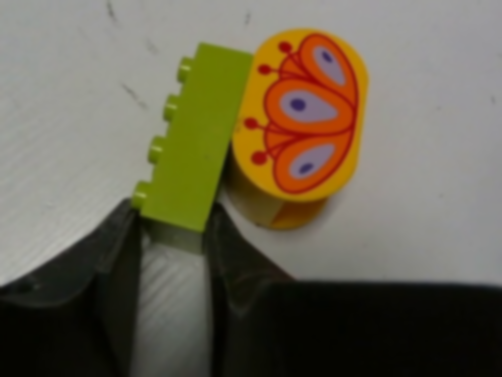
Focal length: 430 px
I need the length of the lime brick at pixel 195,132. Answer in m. approximately 0.07 m
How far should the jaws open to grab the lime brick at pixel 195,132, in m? approximately 0.02 m
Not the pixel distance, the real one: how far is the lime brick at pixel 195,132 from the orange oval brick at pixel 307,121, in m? approximately 0.03 m
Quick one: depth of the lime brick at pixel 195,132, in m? approximately 0.13 m
